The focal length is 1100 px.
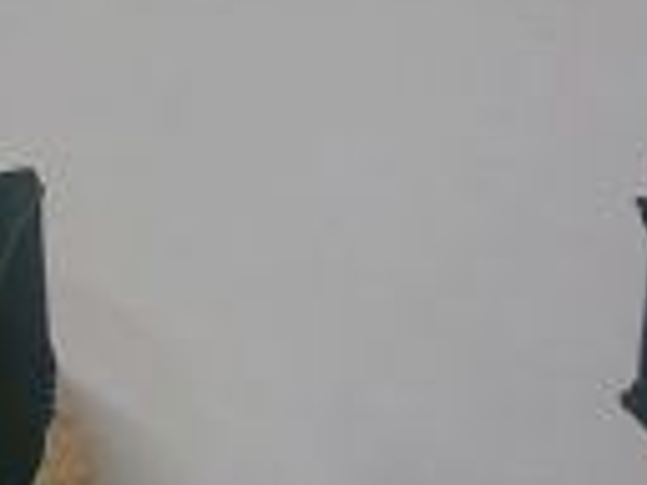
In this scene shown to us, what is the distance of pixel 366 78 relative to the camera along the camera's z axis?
0.321m

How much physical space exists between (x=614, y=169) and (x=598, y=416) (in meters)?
0.086

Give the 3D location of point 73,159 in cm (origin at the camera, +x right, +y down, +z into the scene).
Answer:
(-6.6, -2.2, 28.4)

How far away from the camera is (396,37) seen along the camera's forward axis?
33.8 centimetres

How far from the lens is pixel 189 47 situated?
329 millimetres

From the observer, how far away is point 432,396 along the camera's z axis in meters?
0.230

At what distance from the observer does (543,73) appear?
32.7 cm

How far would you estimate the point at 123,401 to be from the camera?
0.736 ft

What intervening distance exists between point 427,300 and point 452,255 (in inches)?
0.69

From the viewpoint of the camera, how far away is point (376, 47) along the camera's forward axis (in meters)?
0.334

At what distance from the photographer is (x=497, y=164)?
11.53 inches

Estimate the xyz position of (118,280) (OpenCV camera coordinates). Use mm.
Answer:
(-47, 9, 250)

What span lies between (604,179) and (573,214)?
0.019 meters

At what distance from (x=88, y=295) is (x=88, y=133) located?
6.3 cm

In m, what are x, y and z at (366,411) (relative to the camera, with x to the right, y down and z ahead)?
(0.008, 0.034, 0.226)

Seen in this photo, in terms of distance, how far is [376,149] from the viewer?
0.964ft
